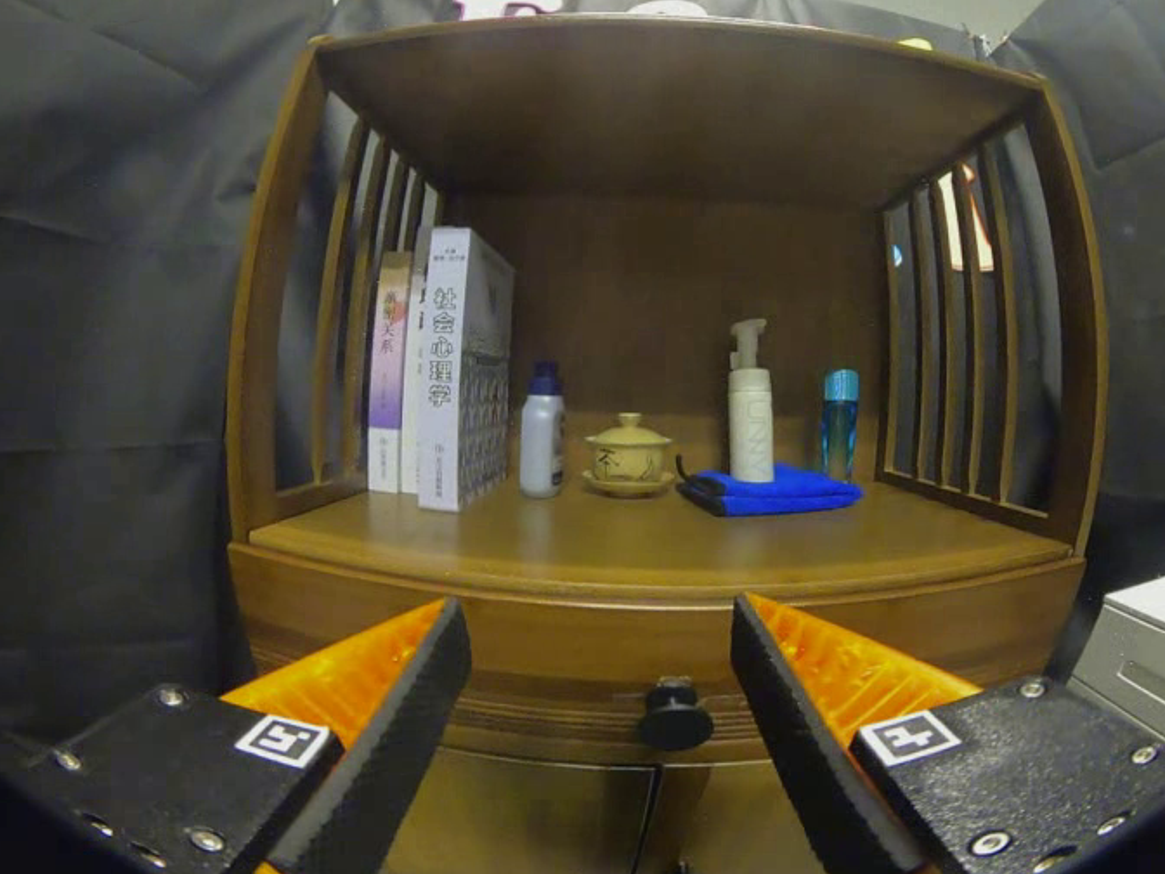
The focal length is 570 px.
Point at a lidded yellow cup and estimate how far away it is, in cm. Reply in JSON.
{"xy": [628, 455], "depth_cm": 50.0}
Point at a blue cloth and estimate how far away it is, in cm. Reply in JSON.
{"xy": [770, 493], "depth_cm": 44.5}
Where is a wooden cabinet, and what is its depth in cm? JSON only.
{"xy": [650, 548], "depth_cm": 35.3}
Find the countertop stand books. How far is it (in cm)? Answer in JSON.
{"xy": [446, 368], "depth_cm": 42.3}
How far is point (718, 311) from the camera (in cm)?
63.5
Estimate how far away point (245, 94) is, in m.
0.860
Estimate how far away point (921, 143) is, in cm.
41.5
